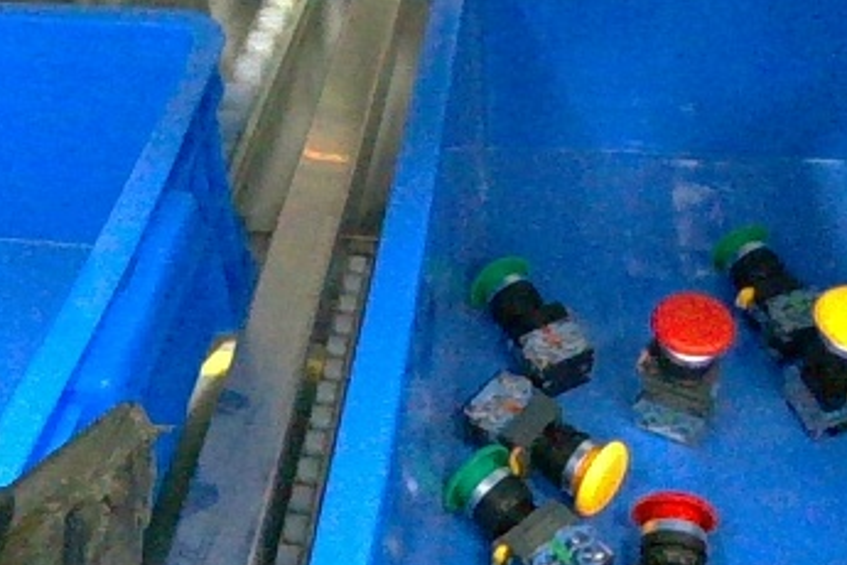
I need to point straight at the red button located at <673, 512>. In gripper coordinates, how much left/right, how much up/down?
right by 3.6 inches, down by 10.5 inches

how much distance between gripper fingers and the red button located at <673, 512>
14.6 inches

